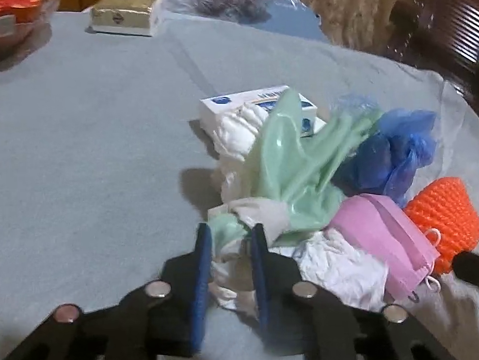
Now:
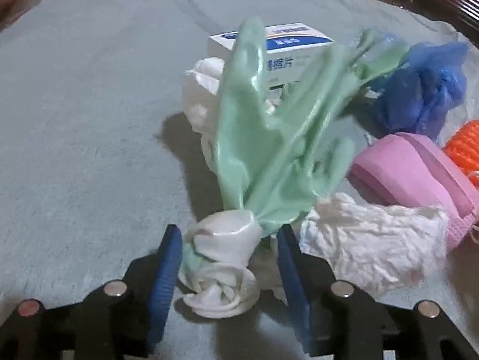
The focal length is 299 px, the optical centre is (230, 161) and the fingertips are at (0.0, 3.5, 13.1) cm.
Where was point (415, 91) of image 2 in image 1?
[384, 156]
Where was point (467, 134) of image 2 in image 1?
[428, 193]
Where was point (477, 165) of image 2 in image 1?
[435, 223]
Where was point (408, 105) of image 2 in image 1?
[377, 169]
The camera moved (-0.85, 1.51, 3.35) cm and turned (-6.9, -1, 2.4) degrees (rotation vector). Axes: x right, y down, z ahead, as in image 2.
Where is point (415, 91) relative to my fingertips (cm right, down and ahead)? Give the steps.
Same point in image 1: (384, 156)
Lens distortion: too large to triangulate
Depth ~ 19.3 cm
Right of the camera ~ 14.2 cm
Down from the camera ~ -5.4 cm
From the fingertips = (right, down, depth) - fingertips = (14.2, -5.4, 19.3) - (0.0, 3.5, 13.1) = (14.2, -8.9, 6.2) cm
Between the fingers? no
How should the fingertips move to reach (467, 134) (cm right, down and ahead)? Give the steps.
Same point in image 1: (428, 193)
Lens distortion: too large to triangulate
Depth ~ 16.8 cm
Right of the camera ~ 17.4 cm
Down from the camera ~ -2.0 cm
From the fingertips = (right, down, depth) - fingertips = (17.4, -2.0, 16.8) - (0.0, 3.5, 13.1) = (17.4, -5.5, 3.7) cm
Between the fingers? no
